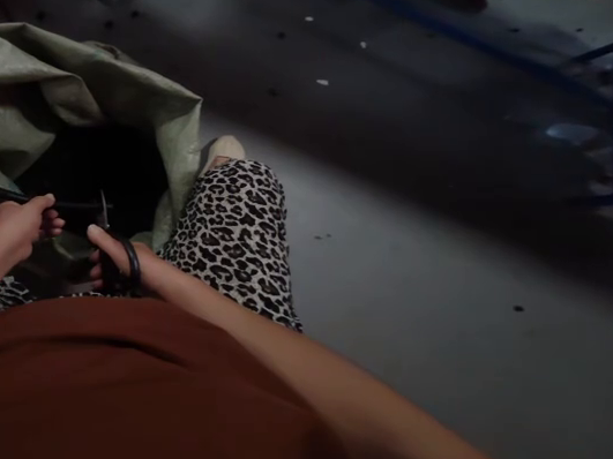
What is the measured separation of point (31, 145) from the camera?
45.4cm

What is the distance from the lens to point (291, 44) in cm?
113.8

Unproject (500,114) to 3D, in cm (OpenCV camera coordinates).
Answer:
(59.0, -52.7, 158.4)

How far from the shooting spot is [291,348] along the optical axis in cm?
32.4

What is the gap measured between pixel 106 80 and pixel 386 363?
105.8 cm

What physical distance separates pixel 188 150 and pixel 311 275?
2.067ft

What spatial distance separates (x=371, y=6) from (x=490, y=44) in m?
0.489

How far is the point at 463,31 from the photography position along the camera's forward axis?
158.4 centimetres

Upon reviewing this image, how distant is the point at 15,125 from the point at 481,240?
4.399 feet

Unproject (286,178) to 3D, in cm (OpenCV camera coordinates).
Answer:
(-4.1, -18.1, 106.4)

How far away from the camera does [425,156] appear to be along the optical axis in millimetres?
1359

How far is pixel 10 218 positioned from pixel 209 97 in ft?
2.649

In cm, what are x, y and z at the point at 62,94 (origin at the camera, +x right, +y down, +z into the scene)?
(-31.1, -24.9, 40.9)

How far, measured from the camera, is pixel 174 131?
527mm

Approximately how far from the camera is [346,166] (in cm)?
117.9

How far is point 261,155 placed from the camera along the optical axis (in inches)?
40.15

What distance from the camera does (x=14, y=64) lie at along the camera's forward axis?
0.304 m
